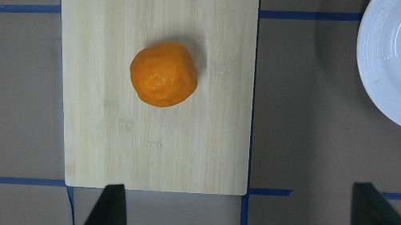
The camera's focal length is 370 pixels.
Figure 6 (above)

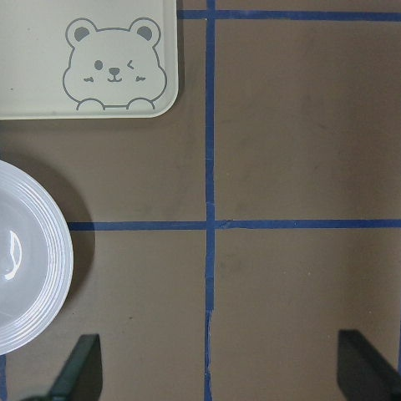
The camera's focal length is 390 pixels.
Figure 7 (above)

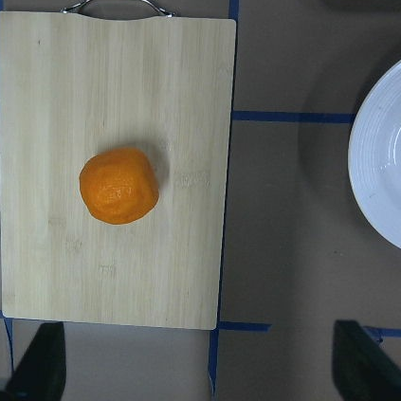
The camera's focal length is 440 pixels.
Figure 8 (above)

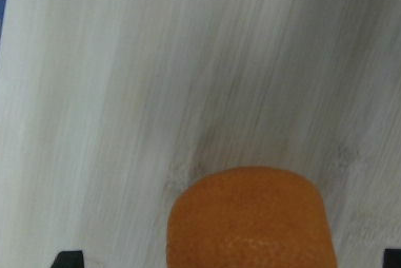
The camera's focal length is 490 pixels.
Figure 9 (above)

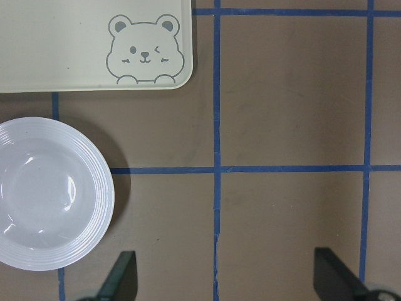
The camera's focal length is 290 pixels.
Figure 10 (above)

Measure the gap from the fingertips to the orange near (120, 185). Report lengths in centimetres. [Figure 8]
25.2
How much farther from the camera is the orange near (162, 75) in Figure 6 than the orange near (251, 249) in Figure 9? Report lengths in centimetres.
22.0
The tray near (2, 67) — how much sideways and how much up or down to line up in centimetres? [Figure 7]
left 22.1, then up 17.6
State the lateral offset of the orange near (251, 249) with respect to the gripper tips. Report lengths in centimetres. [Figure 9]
right 1.0
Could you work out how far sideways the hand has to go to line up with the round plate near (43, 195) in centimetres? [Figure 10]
left 25.7
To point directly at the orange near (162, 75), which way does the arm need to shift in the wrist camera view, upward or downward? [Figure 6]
up
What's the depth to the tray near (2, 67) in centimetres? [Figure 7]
43.4
